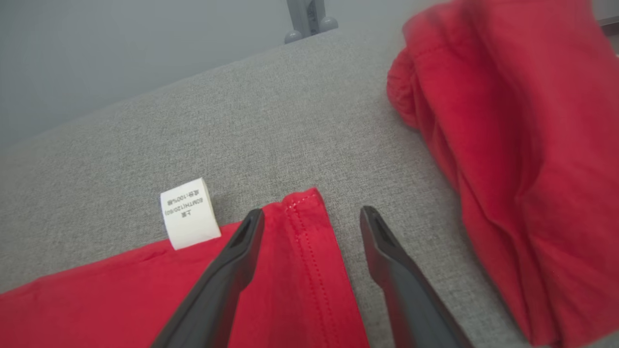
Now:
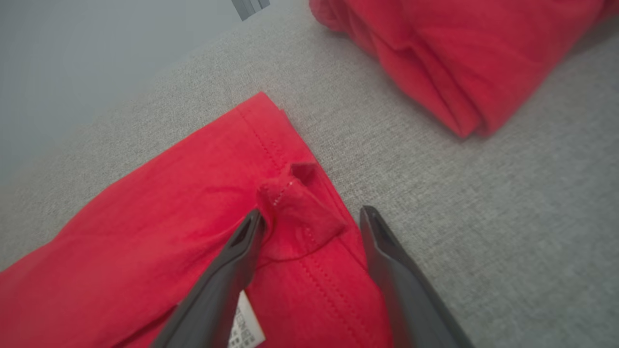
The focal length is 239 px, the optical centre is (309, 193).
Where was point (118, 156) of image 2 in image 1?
[141, 194]
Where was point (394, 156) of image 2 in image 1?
hidden
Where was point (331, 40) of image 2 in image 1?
[400, 131]
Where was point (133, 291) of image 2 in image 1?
out of view
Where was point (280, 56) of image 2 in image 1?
[338, 130]
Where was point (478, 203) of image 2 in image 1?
out of view
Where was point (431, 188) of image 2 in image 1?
out of view
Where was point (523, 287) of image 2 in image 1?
out of view
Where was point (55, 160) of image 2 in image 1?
[70, 162]
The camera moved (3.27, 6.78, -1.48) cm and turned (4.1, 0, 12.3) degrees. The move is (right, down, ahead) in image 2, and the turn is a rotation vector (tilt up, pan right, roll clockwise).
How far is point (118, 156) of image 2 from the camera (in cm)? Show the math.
Match in image 1: (141, 194)
Lens distortion: small
With the camera's turn undone = (141, 194) rotated by (-4.1, 0, -12.3) degrees = (146, 247)
Disparity in y = 247 − 156 = 91 px
Pixels from centre = 247 − 193 = 54 px
Depth = (focal length × move down − pixels from centre × move ahead) ÷ disparity = (239 × 6.78 − 54 × (-1.48)) ÷ 91 = (1620.42 − (-79.92)) ÷ 91 = 1700.34 ÷ 91 = 18.7 cm
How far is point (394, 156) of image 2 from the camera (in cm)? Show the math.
Match in image 1: hidden, so can't triangulate
Depth by eye ≈ 10.8 cm
